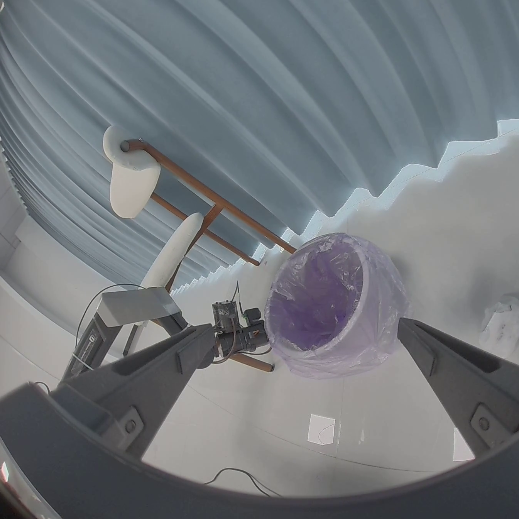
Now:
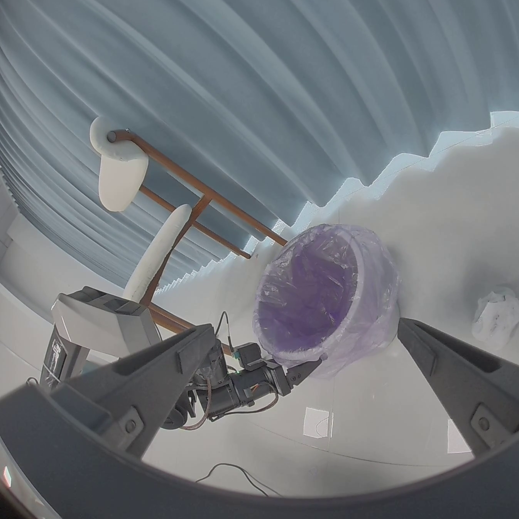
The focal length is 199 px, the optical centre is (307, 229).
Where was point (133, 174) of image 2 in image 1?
[145, 182]
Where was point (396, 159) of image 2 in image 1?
[404, 170]
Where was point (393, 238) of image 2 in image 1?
[401, 248]
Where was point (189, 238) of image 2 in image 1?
[201, 245]
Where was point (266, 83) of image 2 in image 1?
[276, 94]
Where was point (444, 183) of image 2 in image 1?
[452, 193]
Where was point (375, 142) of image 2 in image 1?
[383, 153]
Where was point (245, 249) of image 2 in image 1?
[254, 256]
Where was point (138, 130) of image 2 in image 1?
[150, 139]
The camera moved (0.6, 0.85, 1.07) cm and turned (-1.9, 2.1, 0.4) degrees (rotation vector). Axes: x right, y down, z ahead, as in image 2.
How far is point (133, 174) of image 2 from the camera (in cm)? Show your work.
In image 1: (145, 182)
Lens distortion: too large to triangulate
Estimated depth ≈ 54.2 cm
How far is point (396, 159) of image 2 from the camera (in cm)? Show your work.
In image 1: (404, 170)
Lens distortion: too large to triangulate
Estimated depth ≈ 67.8 cm
